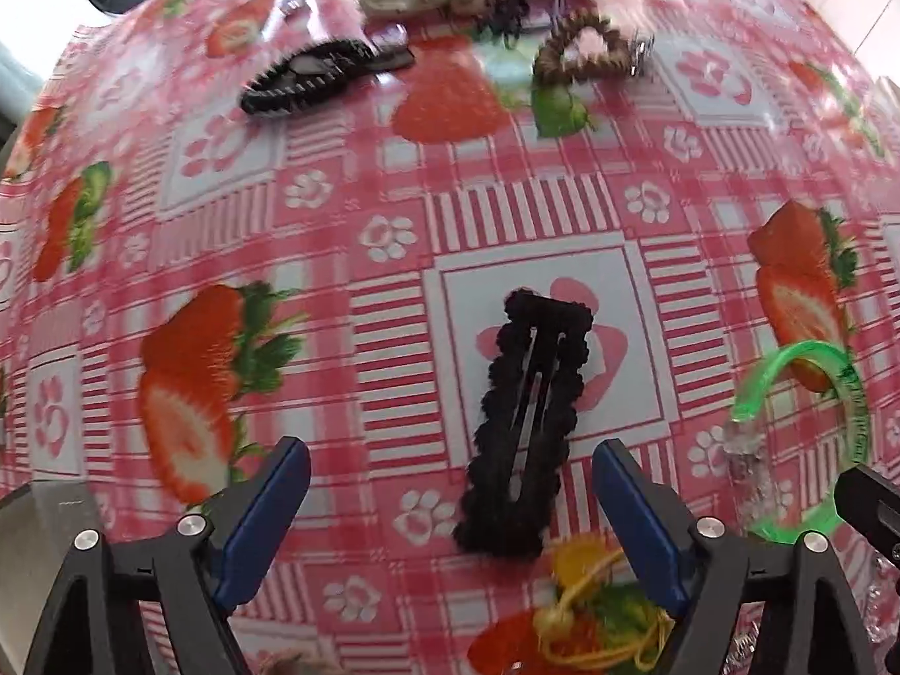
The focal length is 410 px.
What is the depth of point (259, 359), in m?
0.134
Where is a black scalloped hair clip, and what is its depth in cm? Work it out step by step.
Position in the image: (541, 344)
Endpoints: (485, 418), (567, 435)
Span in the image = sqrt((567 - 485)**2 + (435 - 418)**2) = 84 px
Physical span ~ 2.6 cm
Depth = focal length * physical span / span in the image = 410 * 2.6 / 84 = 12.7 cm
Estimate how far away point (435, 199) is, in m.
0.143
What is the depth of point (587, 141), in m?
0.144
